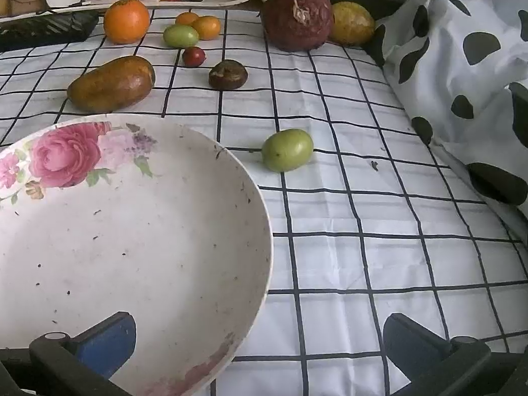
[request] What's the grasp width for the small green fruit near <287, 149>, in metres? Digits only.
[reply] 0.037
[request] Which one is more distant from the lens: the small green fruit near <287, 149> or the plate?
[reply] small green fruit
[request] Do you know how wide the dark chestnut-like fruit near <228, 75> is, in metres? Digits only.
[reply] 0.035
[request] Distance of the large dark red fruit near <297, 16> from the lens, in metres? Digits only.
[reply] 0.333
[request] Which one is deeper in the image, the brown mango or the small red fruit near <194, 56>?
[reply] small red fruit
